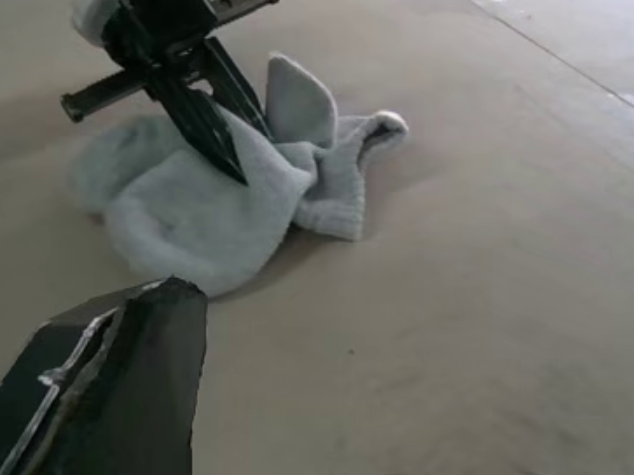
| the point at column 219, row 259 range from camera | 11.1 inches |
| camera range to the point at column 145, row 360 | 3.1 inches |
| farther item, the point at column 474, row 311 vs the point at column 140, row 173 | The point at column 140, row 173 |
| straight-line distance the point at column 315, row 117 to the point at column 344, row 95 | 1.6 inches |
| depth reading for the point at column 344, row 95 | 14.1 inches |
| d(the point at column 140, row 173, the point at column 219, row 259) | 2.7 inches |
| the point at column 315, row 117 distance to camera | 12.7 inches |
